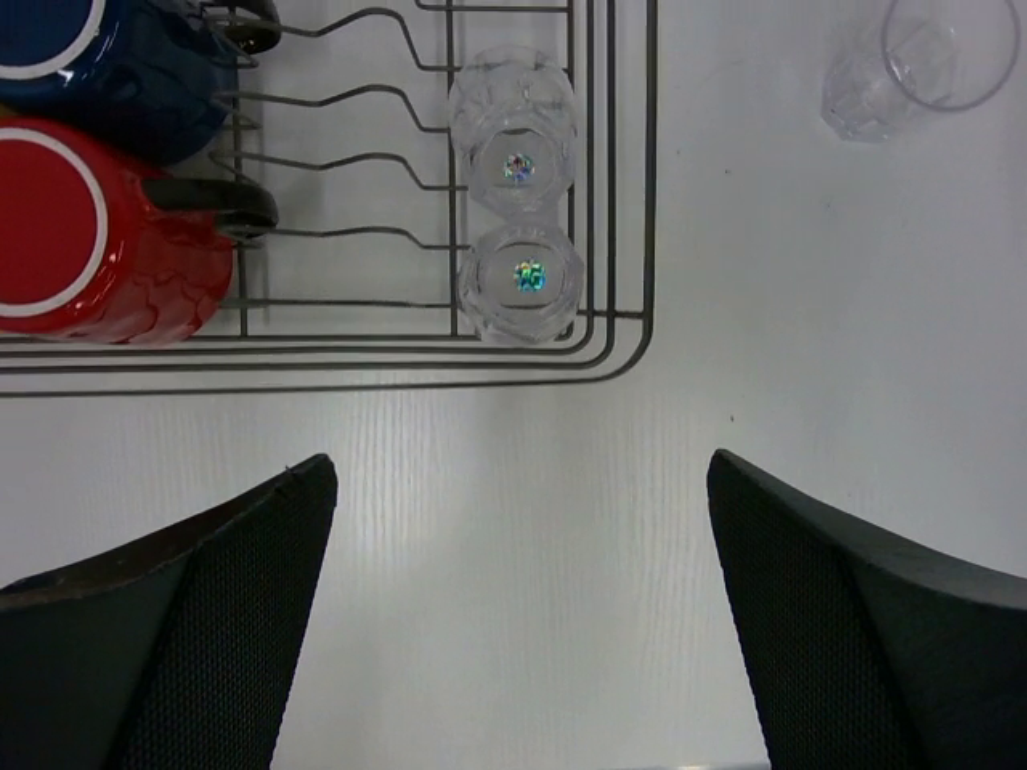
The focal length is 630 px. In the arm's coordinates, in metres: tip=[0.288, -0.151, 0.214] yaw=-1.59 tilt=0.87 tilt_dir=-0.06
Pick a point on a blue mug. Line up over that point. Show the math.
Blue mug: pixel (125, 71)
Going straight down, the gripper lands at: (501, 416)
Error right in the image: about -0.148 m
Error up in the image: about 0.141 m
Image right, in the arm's axes = (cos(yaw), sin(yaw)) = (cos(-1.59), sin(-1.59)) = (-0.019, -1.000)
Image up, in the arm's axes = (-sin(yaw), cos(yaw)) = (1.000, -0.019)
Move = error right * image right + error up * image up = -0.148 * (-0.019, -1.000) + 0.141 * (1.000, -0.019) = (0.144, 0.145) m
Target = tip + move = (0.288, -0.151) + (0.144, 0.145) = (0.432, -0.006) m
Distance to move = sqrt(0.144^2 + 0.145^2) = 0.204 m
Lined up before moving (within 0.02 m)? 0.204 >= 0.02, so no
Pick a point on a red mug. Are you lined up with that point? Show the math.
Red mug: pixel (116, 247)
Going straight down, the gripper lands at: (501, 416)
Error right in the image: about -0.146 m
Error up in the image: about 0.070 m
Image right, in the arm's axes = (cos(yaw), sin(yaw)) = (cos(-1.59), sin(-1.59)) = (-0.019, -1.000)
Image up, in the arm's axes = (-sin(yaw), cos(yaw)) = (1.000, -0.019)
Move = error right * image right + error up * image up = -0.146 * (-0.019, -1.000) + 0.070 * (1.000, -0.019) = (0.073, 0.145) m
Target = tip + move = (0.288, -0.151) + (0.073, 0.145) = (0.361, -0.006) m
Distance to move = sqrt(0.073^2 + 0.145^2) = 0.162 m
Lined up (within 0.02 m)? 0.162 >= 0.02, so no
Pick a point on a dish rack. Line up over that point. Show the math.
Dish rack: pixel (340, 305)
Going straight down, the gripper lands at: (501, 416)
Error right in the image: about -0.087 m
Error up in the image: about 0.061 m
Image right, in the arm's axes = (cos(yaw), sin(yaw)) = (cos(-1.59), sin(-1.59)) = (-0.019, -1.000)
Image up, in the arm's axes = (-sin(yaw), cos(yaw)) = (1.000, -0.019)
Move = error right * image right + error up * image up = -0.087 * (-0.019, -1.000) + 0.061 * (1.000, -0.019) = (0.063, 0.086) m
Target = tip + move = (0.288, -0.151) + (0.063, 0.086) = (0.351, -0.065) m
Distance to move = sqrt(0.063^2 + 0.086^2) = 0.107 m
Lined up before moving (within 0.02 m)? 0.107 >= 0.02, so no
